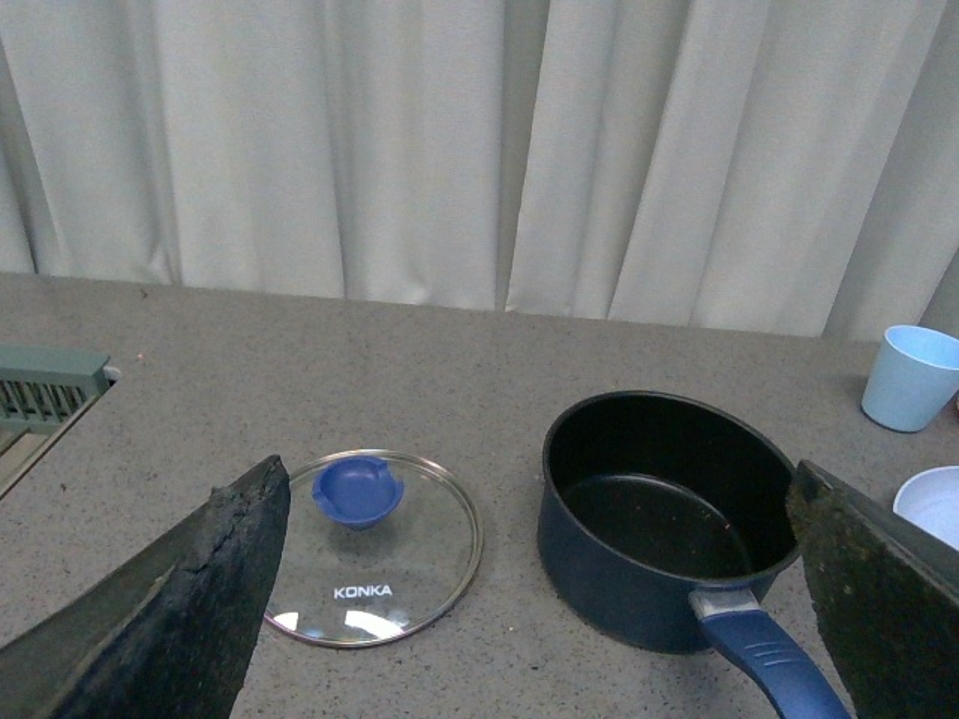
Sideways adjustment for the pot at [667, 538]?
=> Right by 128 mm
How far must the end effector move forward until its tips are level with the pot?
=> 237 mm
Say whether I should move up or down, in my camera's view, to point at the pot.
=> Down
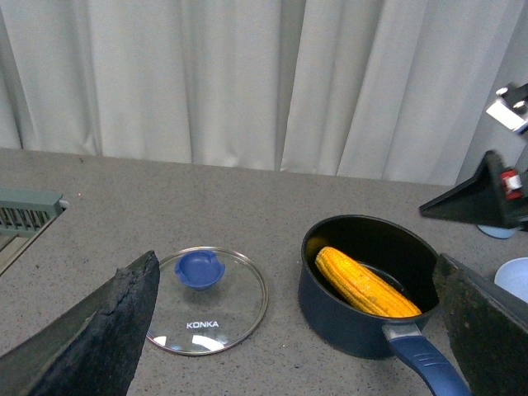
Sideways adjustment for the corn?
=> Right by 105 mm
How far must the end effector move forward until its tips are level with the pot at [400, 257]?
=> 266 mm
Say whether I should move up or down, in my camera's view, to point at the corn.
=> Down
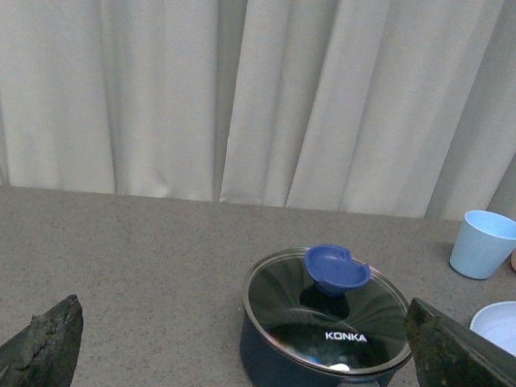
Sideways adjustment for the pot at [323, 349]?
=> Right by 91 mm
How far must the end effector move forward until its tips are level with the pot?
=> 159 mm
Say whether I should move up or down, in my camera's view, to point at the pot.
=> Down
